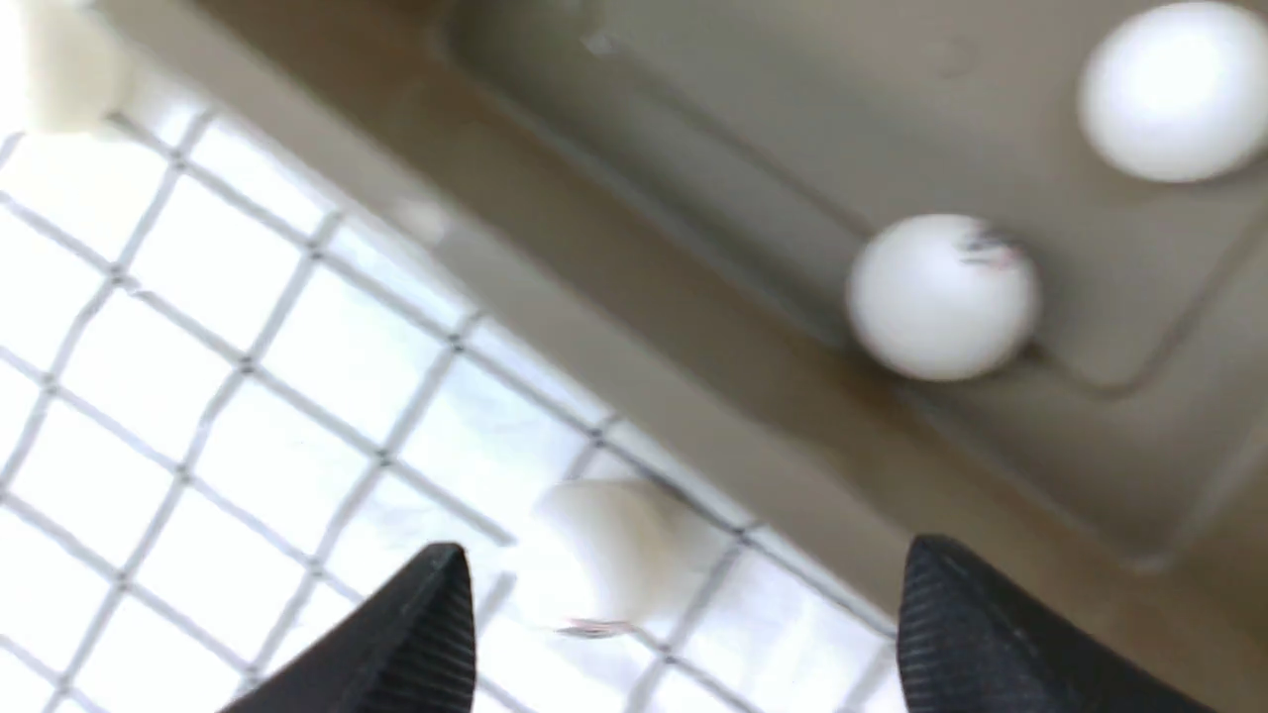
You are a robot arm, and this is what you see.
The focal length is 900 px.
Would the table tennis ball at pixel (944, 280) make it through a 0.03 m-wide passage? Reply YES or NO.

NO

